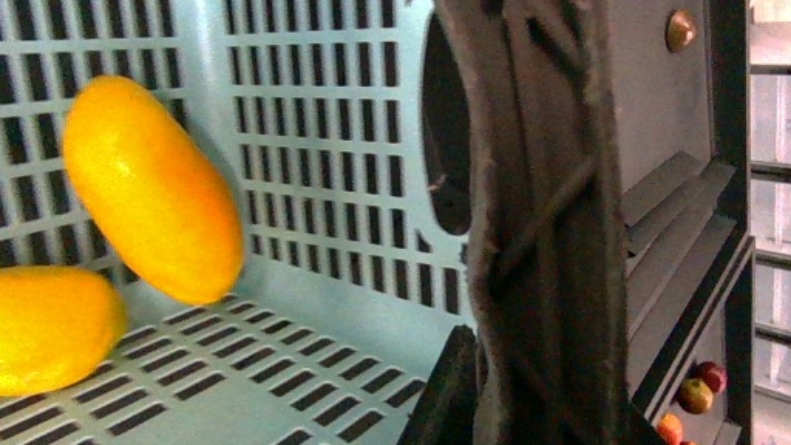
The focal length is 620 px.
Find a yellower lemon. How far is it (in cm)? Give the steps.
Position in the image: (22, 329)
Endpoints: (40, 266), (40, 393)
Size in the image = 393 - 266 = 127 px
True size ~ 5.5 cm
Distance = focal length * true size / size in the image = 620 * 5.5 / 127 = 26.9 cm
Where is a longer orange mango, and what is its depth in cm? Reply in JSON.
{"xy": [153, 209], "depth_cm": 27.9}
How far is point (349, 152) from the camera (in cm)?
29.8
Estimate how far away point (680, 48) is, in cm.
108.4
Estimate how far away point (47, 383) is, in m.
0.26
